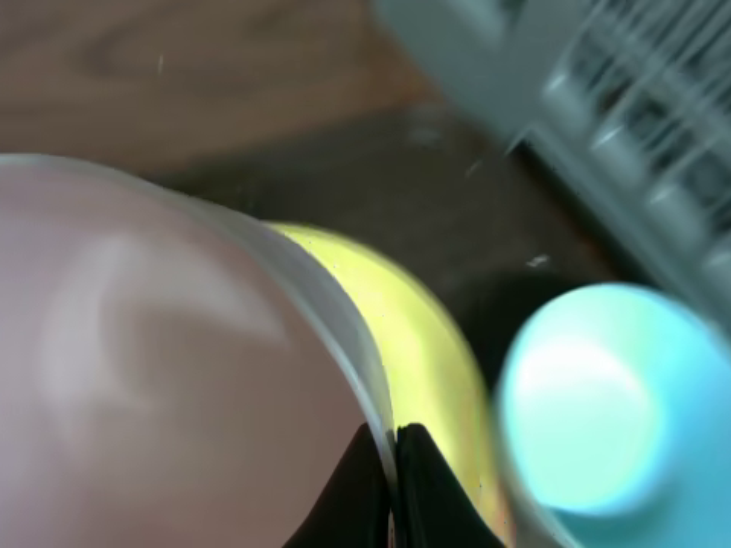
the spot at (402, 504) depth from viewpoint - 2.6 inches
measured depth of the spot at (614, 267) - 10.8 inches
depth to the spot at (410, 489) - 2.6 inches
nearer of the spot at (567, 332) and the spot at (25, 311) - The spot at (25, 311)
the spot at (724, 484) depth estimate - 7.9 inches
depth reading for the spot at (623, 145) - 9.5 inches
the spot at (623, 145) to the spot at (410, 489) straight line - 9.2 inches
